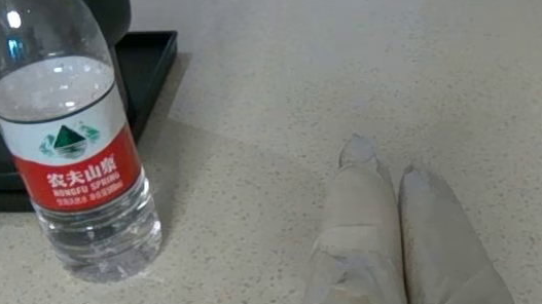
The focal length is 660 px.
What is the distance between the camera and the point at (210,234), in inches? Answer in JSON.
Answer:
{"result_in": 16.4}
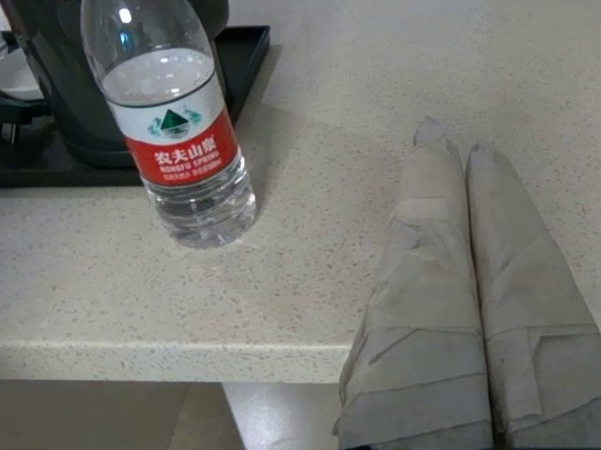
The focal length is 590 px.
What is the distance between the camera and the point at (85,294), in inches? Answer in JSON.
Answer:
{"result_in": 15.7}
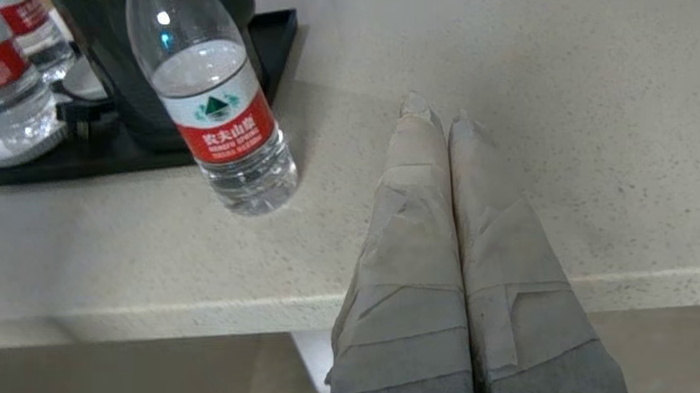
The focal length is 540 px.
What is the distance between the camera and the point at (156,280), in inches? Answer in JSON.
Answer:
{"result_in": 15.6}
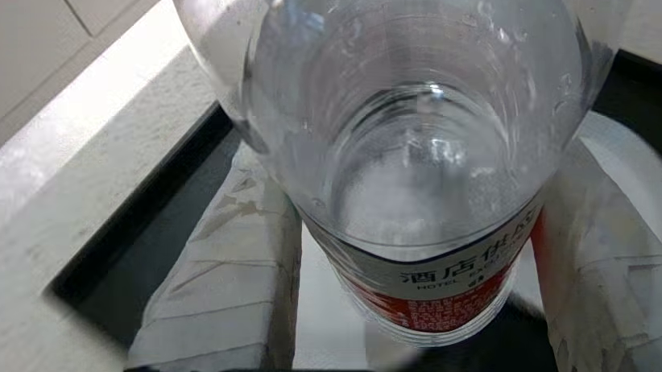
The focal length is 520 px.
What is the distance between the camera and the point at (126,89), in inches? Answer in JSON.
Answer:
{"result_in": 52.9}
